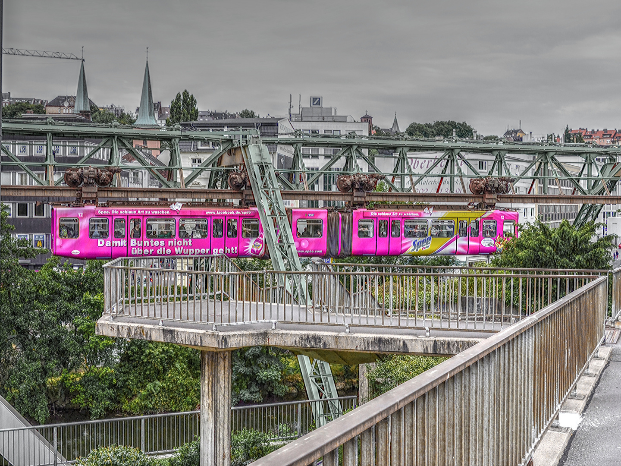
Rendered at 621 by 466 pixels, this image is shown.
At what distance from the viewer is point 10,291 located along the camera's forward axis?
32120 mm

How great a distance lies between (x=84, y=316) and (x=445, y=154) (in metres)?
19.9

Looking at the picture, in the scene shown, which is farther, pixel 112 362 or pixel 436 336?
pixel 112 362

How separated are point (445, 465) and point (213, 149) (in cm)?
7789

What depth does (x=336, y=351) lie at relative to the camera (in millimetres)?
11686

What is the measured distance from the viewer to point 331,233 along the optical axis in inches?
1117

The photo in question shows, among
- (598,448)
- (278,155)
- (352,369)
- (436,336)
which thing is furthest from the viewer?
(278,155)

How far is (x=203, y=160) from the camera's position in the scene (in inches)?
3080

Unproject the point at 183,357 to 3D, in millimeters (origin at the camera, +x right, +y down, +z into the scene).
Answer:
(-6806, 6712, 35465)

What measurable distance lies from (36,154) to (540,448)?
71657 mm

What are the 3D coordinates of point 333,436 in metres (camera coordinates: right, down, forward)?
(0.09, 0.77, 2.50)

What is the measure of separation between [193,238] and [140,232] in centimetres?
207

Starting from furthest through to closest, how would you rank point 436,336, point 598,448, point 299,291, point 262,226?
1. point 262,226
2. point 299,291
3. point 436,336
4. point 598,448

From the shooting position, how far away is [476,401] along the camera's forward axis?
435 cm

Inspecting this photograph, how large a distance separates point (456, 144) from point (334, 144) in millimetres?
5860

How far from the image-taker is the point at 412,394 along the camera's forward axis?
3.32 metres

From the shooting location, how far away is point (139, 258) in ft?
41.2

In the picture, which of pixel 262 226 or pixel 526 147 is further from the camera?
pixel 526 147

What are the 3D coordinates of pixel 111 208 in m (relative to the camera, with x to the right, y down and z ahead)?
(-7.60, -0.93, 25.14)

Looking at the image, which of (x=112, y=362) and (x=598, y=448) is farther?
(x=112, y=362)

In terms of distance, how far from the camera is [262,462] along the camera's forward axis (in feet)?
7.18

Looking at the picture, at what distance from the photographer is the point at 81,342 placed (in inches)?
1323

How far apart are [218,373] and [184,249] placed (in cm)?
1533
